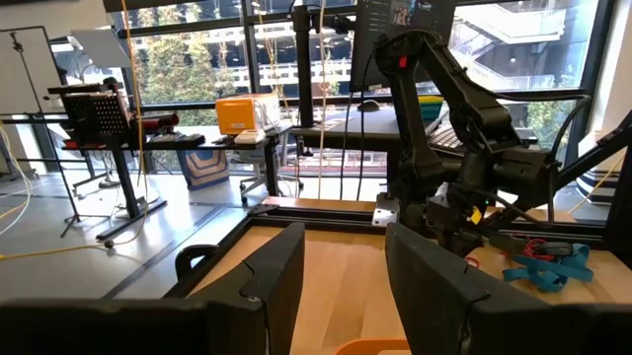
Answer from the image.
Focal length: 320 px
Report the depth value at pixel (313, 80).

1.22 m

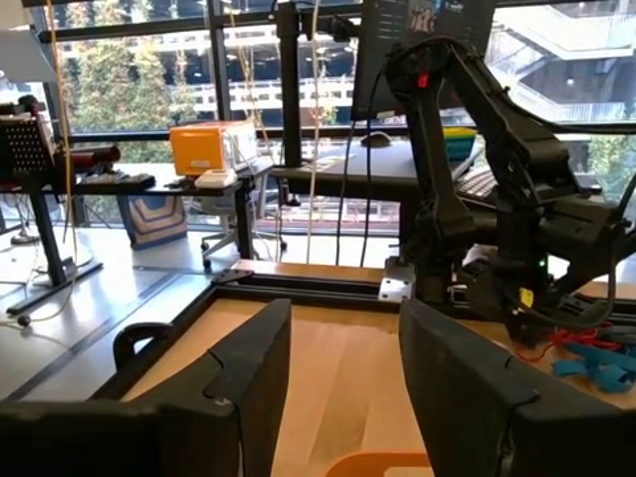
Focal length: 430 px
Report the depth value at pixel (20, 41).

2.66 m

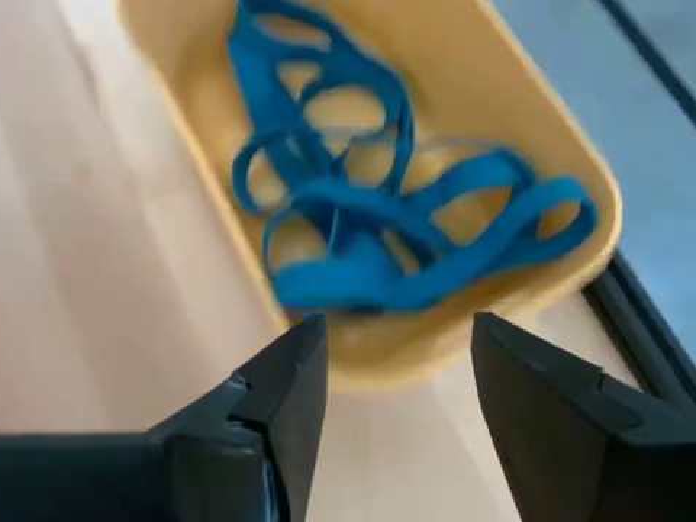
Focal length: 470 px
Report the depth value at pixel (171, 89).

0.22 m

